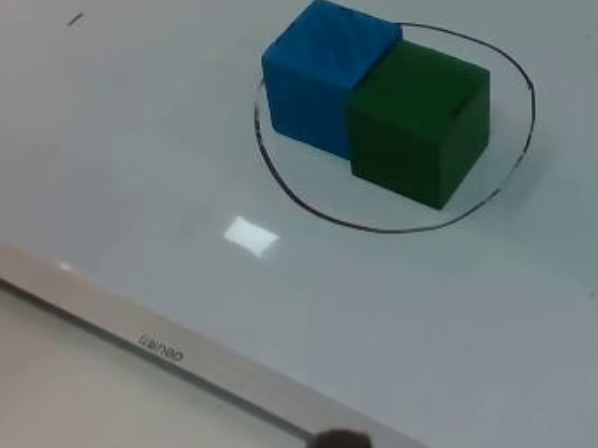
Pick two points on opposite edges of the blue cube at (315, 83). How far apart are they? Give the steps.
Physical span ≈ 6.7 cm
Endpoints: (292, 136), (349, 9)
Span in the image = √((349 − 292)² + (136 − 9)²) = 139 px
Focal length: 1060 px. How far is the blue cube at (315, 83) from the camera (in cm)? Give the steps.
Depth = focal length × physical span ÷ span in the image = 1060 × 6.7 ÷ 139 = 51.1 cm
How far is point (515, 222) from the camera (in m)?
0.49
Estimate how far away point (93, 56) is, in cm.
57.6
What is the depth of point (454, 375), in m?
0.44
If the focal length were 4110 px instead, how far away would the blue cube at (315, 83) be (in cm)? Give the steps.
Depth = focal length × physical span ÷ span in the image = 4110 × 6.7 ÷ 139 = 198.1 cm
